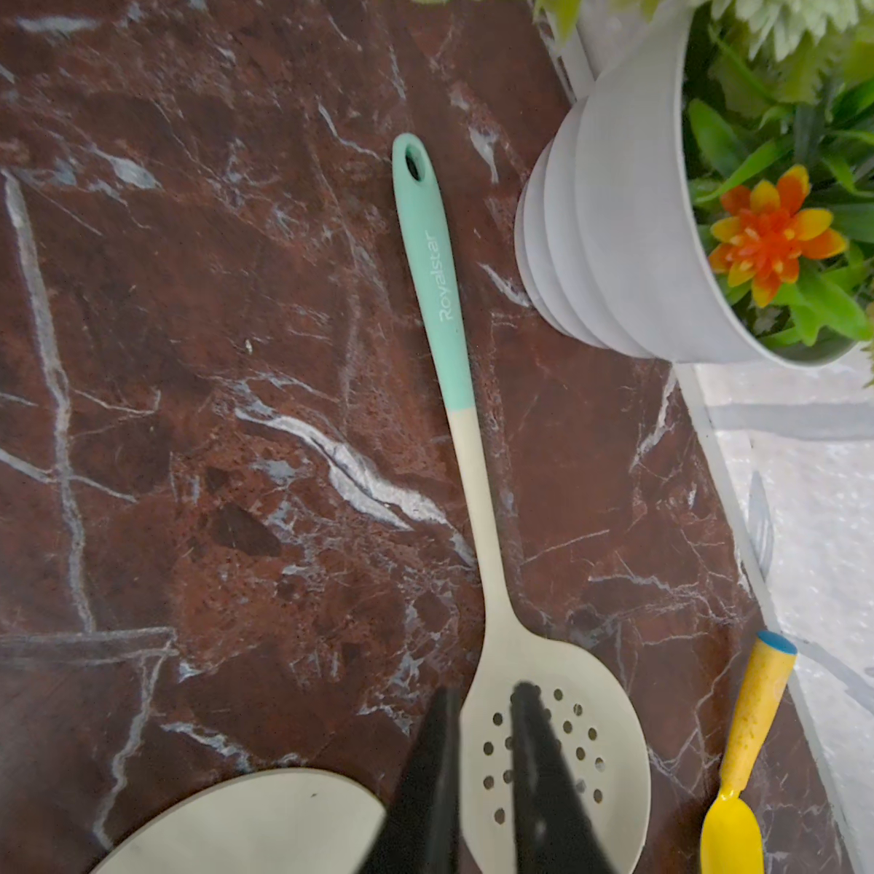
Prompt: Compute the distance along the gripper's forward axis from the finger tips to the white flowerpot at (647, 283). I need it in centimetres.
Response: About 10.1 cm, forward only.

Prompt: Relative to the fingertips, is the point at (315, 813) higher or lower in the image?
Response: The point at (315, 813) is lower in the image.

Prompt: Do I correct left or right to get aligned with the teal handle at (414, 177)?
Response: Left, that's it.

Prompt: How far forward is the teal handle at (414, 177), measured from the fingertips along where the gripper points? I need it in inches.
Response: 6.8 in forward.

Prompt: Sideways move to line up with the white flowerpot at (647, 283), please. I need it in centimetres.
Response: 5.1 cm to the right, approximately.

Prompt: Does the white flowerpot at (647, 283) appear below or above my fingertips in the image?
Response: The white flowerpot at (647, 283) appears above the fingertips in the image.

